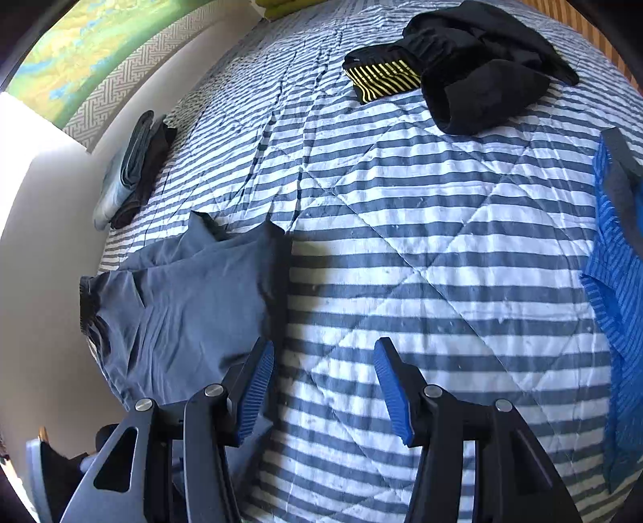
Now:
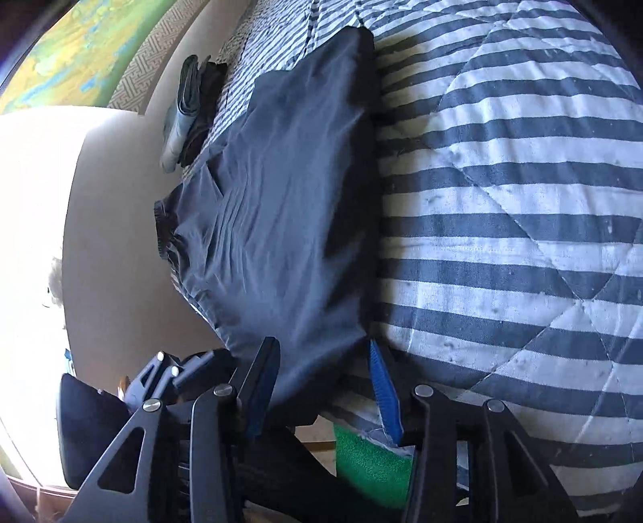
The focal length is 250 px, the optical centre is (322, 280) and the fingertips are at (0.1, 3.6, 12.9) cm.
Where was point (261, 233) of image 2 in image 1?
[180, 373]
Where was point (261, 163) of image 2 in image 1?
[181, 309]
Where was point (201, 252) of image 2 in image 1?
[122, 347]
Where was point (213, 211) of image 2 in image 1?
[135, 315]
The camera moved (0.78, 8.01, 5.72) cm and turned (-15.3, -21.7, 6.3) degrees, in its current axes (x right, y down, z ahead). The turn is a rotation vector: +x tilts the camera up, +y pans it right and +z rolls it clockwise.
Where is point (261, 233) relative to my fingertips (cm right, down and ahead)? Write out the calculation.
Same point in image 1: (180, 373)
Lens distortion: too large to triangulate
Depth ≈ 19.6 cm
Right of the camera ≈ -4.9 cm
Down from the camera ≈ -3.8 cm
From the fingertips = (right, down, depth) − fingertips = (-4.9, -3.8, 19.6) − (0.1, 3.6, 12.9) = (-5.0, -7.4, 6.7) cm
Would closing now pinch that exact spot? no
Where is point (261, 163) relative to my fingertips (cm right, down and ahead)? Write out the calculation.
Same point in image 1: (181, 309)
Lens distortion: too large to triangulate
Depth ≈ 20.3 cm
Right of the camera ≈ -5.5 cm
Down from the camera ≈ -10.4 cm
From the fingertips = (right, down, depth) − fingertips = (-5.5, -10.4, 20.3) − (0.1, 3.6, 12.9) = (-5.6, -14.0, 7.4) cm
Would closing now pinch that exact spot? no
